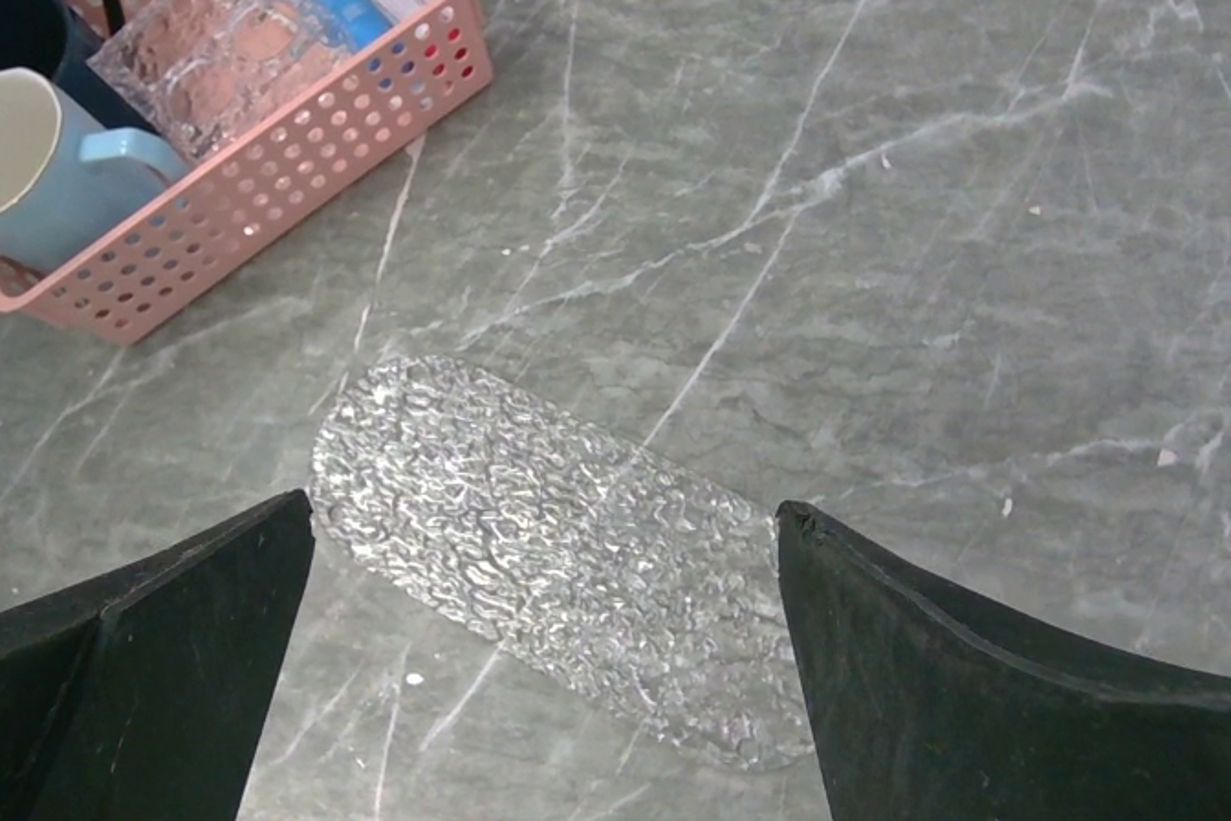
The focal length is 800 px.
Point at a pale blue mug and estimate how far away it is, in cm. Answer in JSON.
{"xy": [26, 178], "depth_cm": 36.1}
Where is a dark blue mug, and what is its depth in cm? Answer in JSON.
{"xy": [11, 26], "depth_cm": 44.1}
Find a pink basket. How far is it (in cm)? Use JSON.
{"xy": [270, 178], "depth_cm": 41.6}
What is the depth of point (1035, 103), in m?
0.416
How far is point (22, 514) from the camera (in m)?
0.443
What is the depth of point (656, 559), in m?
0.384
